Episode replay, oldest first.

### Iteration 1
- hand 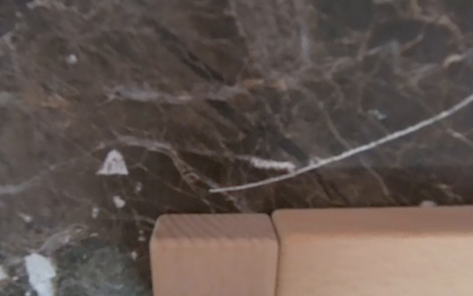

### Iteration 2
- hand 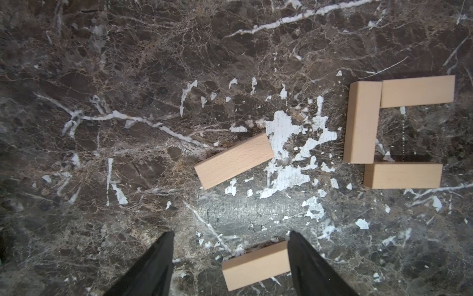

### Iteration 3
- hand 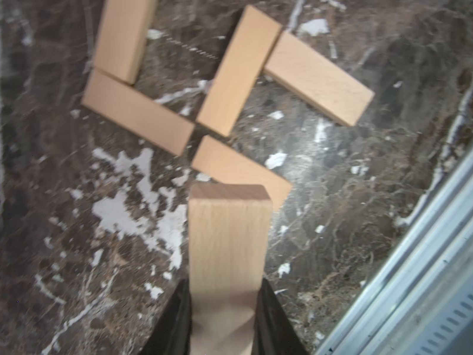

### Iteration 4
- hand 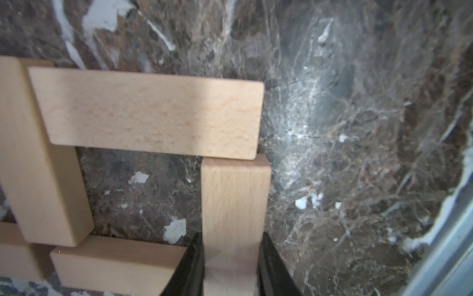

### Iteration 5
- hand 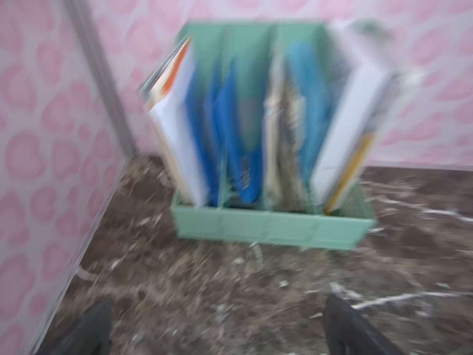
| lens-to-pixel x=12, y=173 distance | 0.300 metres. |
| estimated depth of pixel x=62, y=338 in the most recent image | 0.063 metres. |
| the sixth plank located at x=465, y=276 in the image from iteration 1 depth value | 0.077 metres. |
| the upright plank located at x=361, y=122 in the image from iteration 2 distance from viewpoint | 0.193 metres. |
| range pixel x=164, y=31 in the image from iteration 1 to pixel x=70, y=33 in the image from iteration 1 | 0.020 metres. |
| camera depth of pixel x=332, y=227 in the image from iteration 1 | 0.075 metres. |
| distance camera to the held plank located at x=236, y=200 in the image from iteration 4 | 0.072 metres. |
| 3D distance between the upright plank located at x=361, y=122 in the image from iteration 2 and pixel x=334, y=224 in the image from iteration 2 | 0.127 metres. |
